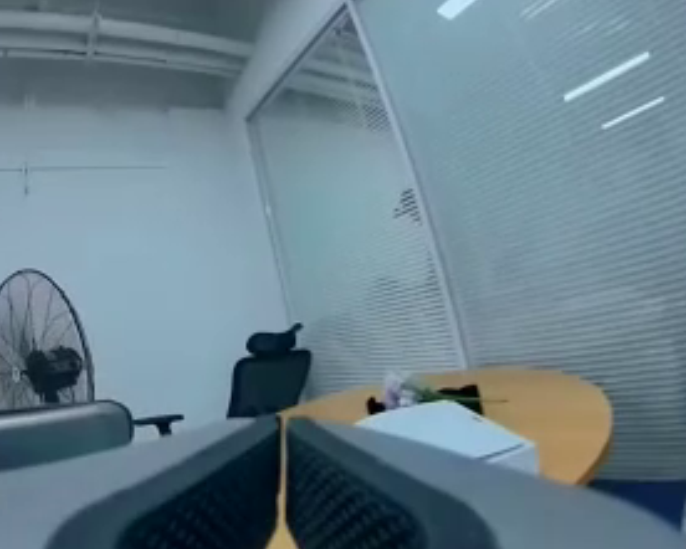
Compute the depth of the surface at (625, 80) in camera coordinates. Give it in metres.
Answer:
Approximately 0.83m.
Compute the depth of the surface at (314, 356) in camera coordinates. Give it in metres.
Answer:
Approximately 2.09m.
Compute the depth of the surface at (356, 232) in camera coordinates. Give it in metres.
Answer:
Approximately 1.71m.
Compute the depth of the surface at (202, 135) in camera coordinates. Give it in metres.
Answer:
Approximately 2.32m.
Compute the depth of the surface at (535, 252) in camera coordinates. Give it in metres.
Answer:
Approximately 1.13m.
